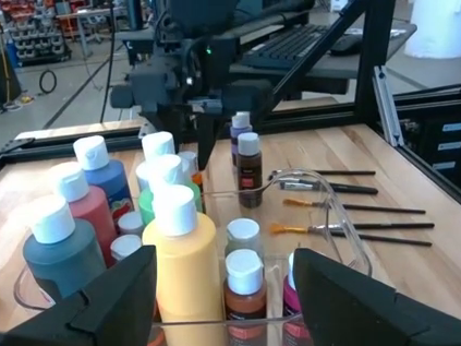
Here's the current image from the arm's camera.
If someone pokes the right side of the blue bottle near (105, 169) from the camera's perspective, does it slide closer or farther with respect to the white cap near (242, 262)?
farther
Camera's view: is leftward or rightward the way to push the yellow bottle near (180, 230) so it ends up touching the blue bottle near (105, 169)?
leftward
If y coordinates were measured upward from the bottom edge of the photo, which of the white cap near (242, 262) or the blue bottle near (105, 169) would have the larger y?
the blue bottle
After applying np.flipud to the image, which would appear lower, the yellow bottle near (180, 230) or the blue bottle near (105, 169)?
the blue bottle
